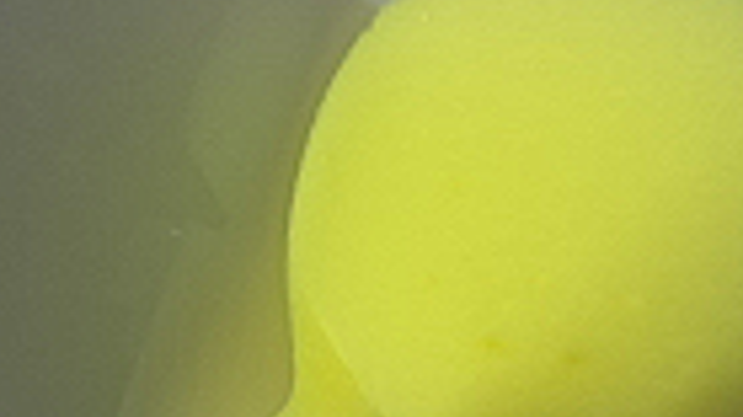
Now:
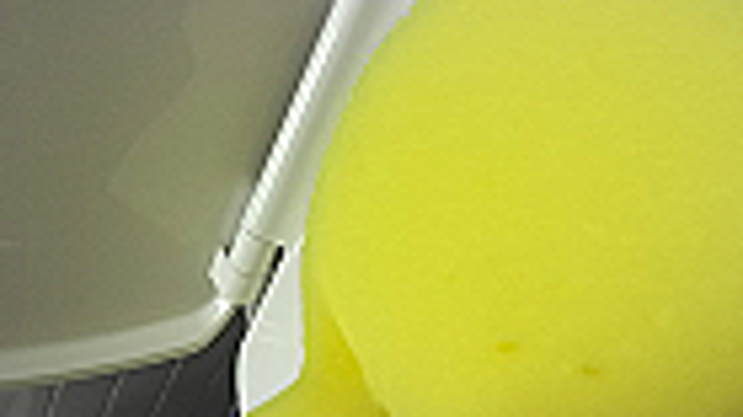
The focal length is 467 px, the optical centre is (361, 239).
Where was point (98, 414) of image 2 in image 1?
out of view
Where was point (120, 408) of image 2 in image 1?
out of view
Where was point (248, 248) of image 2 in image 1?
out of view
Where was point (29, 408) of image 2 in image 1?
out of view
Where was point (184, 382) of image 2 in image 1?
out of view
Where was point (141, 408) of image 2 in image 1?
out of view
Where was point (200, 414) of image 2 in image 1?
out of view
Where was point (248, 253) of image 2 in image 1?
out of view
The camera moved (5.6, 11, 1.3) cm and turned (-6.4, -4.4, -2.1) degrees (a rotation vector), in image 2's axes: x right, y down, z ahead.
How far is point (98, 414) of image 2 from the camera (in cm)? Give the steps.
In image 1: out of view, so can't triangulate
Estimated depth ~ 77.5 cm
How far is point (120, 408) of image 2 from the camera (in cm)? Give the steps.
In image 1: out of view, so can't triangulate
Estimated depth ~ 79.2 cm
